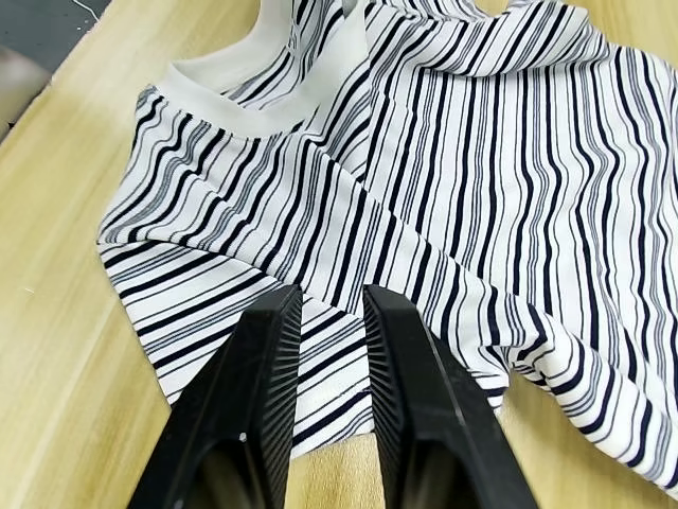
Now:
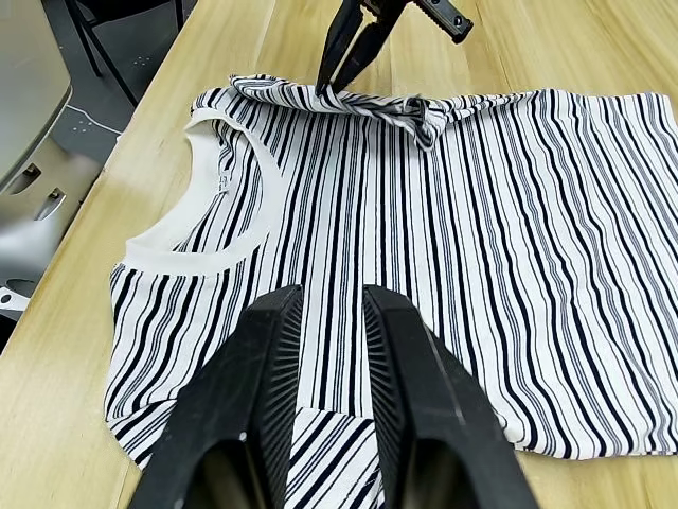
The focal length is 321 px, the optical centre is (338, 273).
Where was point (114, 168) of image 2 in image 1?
[63, 81]
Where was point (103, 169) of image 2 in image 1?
[49, 82]
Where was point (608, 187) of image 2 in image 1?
out of view
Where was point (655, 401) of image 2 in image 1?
out of view
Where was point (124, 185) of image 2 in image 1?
[71, 105]
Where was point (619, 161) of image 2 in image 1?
out of view
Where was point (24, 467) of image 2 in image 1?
out of view
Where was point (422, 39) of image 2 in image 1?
out of view
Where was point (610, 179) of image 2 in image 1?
out of view
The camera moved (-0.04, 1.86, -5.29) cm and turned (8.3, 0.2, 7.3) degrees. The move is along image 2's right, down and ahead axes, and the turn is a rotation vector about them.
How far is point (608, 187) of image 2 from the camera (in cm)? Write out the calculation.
Same point in image 1: out of view, so can't triangulate
Depth by eye ≈ 25.2 cm
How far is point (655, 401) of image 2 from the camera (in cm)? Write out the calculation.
Same point in image 1: out of view, so can't triangulate
Depth by eye ≈ 16.9 cm
